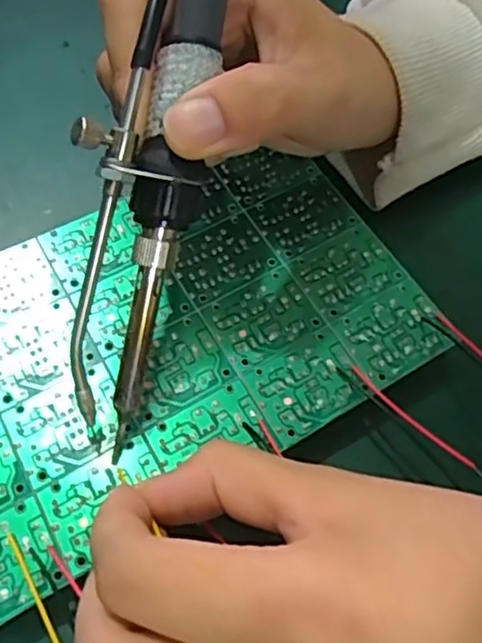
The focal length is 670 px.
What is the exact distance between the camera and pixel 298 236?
9.52 inches

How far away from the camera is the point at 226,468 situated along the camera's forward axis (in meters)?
0.18

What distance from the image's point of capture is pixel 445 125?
24.3cm

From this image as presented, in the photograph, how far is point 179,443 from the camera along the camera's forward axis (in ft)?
0.68

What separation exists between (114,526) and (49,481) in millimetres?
44

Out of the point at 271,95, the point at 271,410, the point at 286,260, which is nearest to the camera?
the point at 271,95

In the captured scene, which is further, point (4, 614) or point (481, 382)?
point (481, 382)

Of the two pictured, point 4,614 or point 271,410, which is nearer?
point 4,614

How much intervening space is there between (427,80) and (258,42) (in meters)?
0.07

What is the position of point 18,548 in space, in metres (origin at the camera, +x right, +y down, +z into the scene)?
(-0.062, 0.062, 0.191)

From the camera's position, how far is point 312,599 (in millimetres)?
136

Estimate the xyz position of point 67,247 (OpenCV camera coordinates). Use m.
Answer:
(-0.060, -0.026, 0.229)

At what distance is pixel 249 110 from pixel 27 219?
119mm

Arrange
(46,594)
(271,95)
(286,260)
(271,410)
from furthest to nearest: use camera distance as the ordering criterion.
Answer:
(286,260) > (271,410) > (46,594) > (271,95)

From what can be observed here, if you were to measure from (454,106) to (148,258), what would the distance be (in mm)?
132

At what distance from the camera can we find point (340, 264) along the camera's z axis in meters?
0.24

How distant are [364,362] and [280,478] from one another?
61 mm

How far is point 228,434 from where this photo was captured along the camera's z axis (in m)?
0.21

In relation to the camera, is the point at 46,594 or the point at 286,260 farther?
the point at 286,260

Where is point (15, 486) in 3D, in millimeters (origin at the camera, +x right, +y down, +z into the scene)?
(-65, 47, 197)

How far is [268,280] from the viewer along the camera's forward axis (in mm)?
233

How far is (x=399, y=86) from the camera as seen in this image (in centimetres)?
22.1

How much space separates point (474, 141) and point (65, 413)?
17.9 centimetres
